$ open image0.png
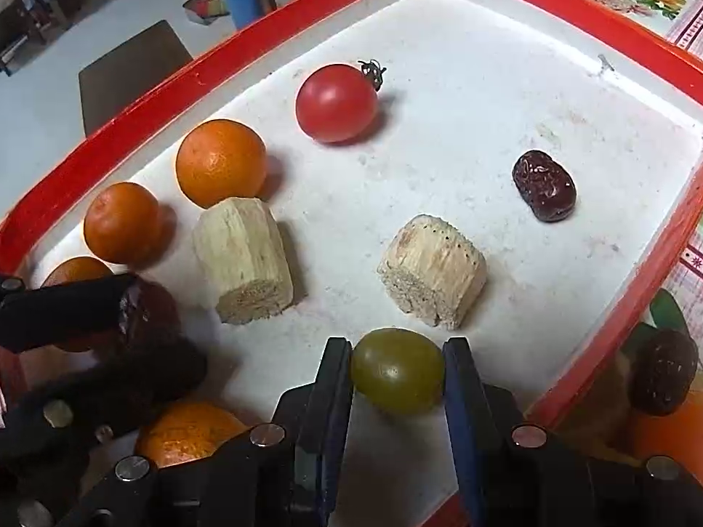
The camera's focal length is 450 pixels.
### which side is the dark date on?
right

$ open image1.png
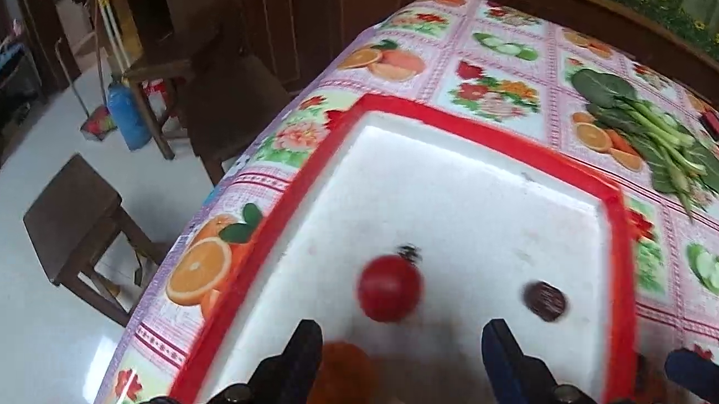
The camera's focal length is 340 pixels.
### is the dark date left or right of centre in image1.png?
right

